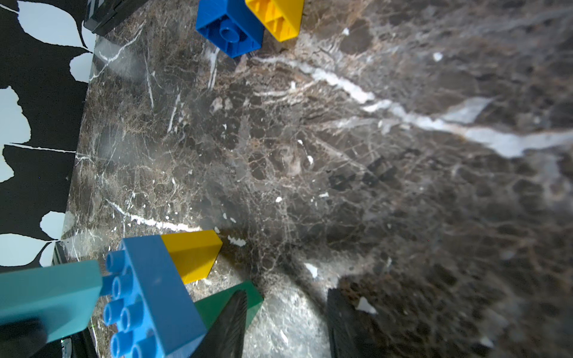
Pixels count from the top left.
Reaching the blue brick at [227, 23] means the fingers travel 0.04m to the left, 0.12m up and 0.09m forward.
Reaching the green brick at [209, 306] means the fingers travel 0.04m to the left, 0.01m down and 0.00m forward.
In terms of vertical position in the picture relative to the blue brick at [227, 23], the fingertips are further down.
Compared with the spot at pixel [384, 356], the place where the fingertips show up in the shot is higher.
